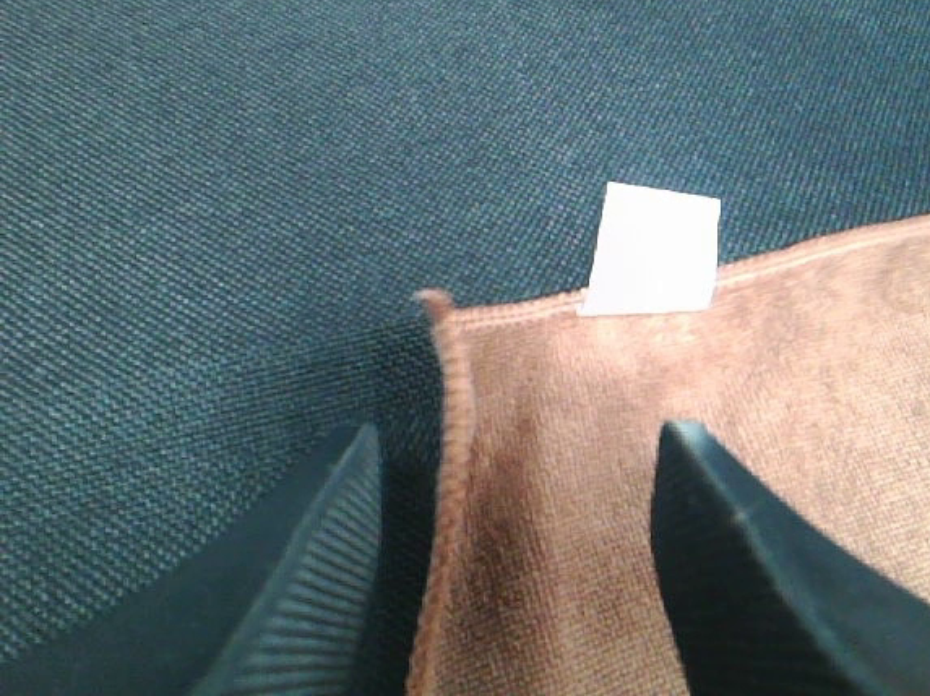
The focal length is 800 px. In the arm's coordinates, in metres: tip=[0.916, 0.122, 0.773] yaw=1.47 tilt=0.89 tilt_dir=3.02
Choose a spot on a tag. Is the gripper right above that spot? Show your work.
Tag: pixel (653, 250)
Going straight down, the gripper lands at: (505, 533)
Gap right in the picture ≈ 0.034 m
Gap up in the picture ≈ 0.065 m
Picture right, in the arm's axes = (cos(yaw), sin(yaw)) = (cos(1.47), sin(1.47)) = (0.101, 0.995)
Picture up, in the arm's axes = (-sin(yaw), cos(yaw)) = (-0.995, 0.101)
Move = gap right × picture right + gap up × picture up = 0.034 × (0.101, 0.995) + 0.065 × (-0.995, 0.101) = (-0.061, 0.040) m
Goal = tip + move = (0.916, 0.122) + (-0.061, 0.040) = (0.855, 0.162) m
Length of the move = √((-0.061)² + 0.040²) = 0.073 m
Lined up (within 0.02 m)? 0.073 ≥ 0.02, so no
